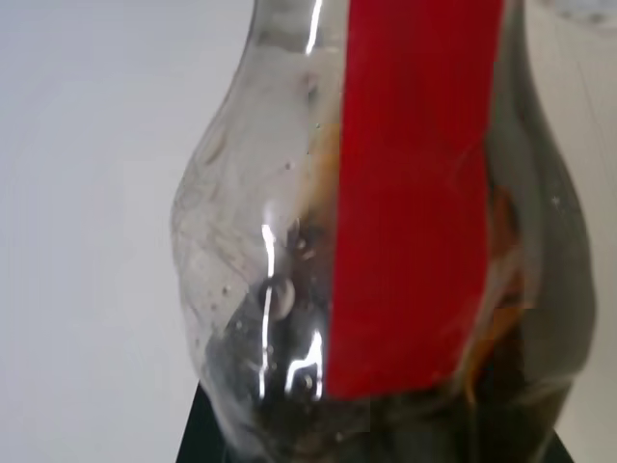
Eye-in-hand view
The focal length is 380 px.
**Tell me the distance from the viewpoint to the point at column 390, row 360. No need to be exact.**
7cm

**Determine the distance from the point at column 331, row 373 to the point at column 499, row 428. No need to be exact.**
3cm

**How far away from the viewer does the point at column 499, row 428 sit? No need to be exact.**
6cm

**Find the real distance, not the image one, between the point at column 501, row 432 and the point at column 423, row 356. No need to be exact.**
2cm

**How far away from the viewer does the point at column 501, row 432 sit? No need to be exact.**
7cm

**Compute the depth of the point at column 339, row 378 in camera coordinates. No need to be exact.**
7cm

